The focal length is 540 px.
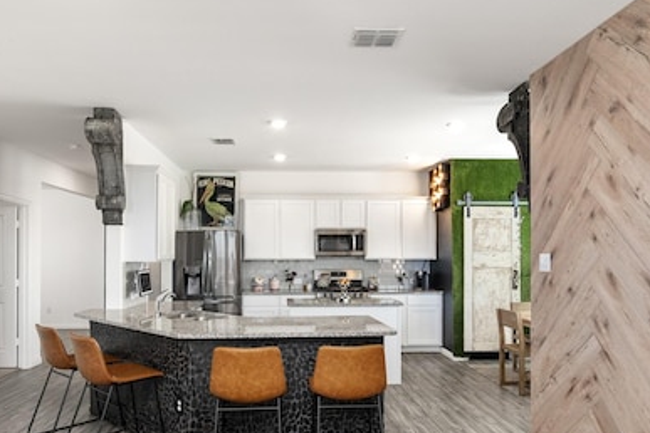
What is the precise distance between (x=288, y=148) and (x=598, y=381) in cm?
435

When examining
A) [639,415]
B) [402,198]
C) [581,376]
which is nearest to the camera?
[639,415]

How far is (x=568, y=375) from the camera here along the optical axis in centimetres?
351

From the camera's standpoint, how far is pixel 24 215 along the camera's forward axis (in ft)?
21.1

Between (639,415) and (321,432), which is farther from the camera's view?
(321,432)

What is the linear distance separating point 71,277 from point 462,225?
6.88 metres

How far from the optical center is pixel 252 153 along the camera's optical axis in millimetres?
6922

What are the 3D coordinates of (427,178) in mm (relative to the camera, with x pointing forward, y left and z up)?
(8351, -1554, 559)

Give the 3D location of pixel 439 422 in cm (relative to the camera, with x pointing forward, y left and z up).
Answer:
(459, -99, -179)

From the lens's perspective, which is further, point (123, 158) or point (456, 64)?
point (123, 158)

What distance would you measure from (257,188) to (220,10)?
544cm

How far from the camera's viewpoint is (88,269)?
31.2ft

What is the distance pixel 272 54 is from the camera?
139 inches

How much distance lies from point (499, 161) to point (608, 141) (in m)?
4.52

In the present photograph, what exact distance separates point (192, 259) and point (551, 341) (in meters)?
4.56

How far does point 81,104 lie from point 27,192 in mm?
2581

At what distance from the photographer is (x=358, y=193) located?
27.5 feet

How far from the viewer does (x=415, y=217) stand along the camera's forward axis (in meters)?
8.04

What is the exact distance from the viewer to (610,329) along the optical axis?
3082 mm

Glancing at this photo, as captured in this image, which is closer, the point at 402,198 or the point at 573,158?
the point at 573,158

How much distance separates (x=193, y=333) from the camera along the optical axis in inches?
141

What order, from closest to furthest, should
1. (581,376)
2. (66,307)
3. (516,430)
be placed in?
(581,376) → (516,430) → (66,307)

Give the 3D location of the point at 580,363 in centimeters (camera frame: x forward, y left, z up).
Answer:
(339, -159, -93)
